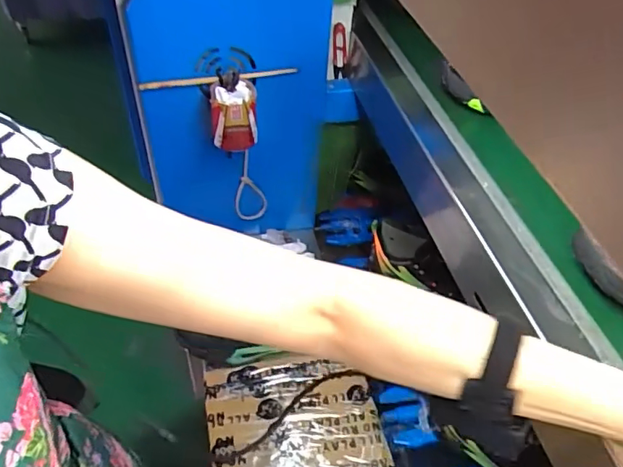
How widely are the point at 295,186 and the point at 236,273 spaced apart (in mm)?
714

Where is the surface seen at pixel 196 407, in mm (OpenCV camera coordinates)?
(-299, 453, 1369)

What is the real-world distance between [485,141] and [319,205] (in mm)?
454

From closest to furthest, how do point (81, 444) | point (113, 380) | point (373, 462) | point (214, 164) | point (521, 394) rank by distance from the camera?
point (521, 394)
point (81, 444)
point (373, 462)
point (214, 164)
point (113, 380)

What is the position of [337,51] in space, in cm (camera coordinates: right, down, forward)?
(4.2, -28.9, 83.7)

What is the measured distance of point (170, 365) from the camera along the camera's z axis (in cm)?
140.9

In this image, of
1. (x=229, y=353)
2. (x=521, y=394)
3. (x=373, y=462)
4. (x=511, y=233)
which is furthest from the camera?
(x=229, y=353)

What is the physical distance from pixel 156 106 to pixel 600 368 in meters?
0.69

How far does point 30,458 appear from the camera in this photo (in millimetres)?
269

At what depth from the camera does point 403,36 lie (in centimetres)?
86.9

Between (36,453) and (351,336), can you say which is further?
(351,336)

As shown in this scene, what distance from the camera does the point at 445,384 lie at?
14.28 inches

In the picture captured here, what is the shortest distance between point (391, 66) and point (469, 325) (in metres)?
0.53

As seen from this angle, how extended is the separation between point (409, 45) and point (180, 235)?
0.67 metres

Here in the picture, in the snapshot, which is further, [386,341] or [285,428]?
[285,428]

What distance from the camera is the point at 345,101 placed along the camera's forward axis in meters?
0.86

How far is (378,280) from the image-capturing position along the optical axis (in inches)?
15.00

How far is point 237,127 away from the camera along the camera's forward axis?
0.76 metres

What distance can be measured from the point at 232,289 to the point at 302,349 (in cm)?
6.9

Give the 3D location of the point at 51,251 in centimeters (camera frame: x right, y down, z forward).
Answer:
(-13.1, 0.9, 26.4)

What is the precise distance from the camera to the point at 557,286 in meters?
0.48

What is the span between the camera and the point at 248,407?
76.8cm

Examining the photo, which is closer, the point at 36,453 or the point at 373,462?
the point at 36,453
